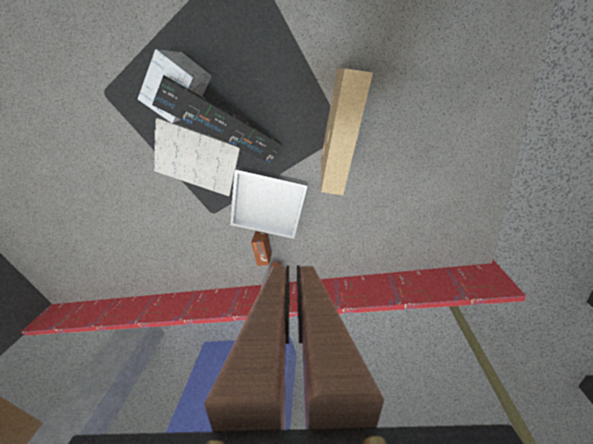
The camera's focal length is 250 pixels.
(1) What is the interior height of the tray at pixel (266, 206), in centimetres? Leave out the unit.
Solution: 2.4
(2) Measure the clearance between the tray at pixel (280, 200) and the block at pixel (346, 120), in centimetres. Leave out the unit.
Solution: 6.1
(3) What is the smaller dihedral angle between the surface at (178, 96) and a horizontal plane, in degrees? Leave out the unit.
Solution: 26
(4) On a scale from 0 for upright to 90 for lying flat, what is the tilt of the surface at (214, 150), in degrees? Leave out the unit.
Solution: 90
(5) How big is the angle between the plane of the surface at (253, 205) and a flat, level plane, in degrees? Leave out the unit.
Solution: 0
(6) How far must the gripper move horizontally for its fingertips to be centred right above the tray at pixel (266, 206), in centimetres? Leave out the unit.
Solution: 24.0
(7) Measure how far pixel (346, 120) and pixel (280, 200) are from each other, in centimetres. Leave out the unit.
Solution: 31.0
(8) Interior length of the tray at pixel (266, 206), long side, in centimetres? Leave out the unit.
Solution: 16.0
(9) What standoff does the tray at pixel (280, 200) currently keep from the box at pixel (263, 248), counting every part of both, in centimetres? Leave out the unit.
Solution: 1.0
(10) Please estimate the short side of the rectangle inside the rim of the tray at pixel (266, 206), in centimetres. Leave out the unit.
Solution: 14.4
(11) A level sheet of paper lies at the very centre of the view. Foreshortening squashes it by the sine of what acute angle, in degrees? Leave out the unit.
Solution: 58
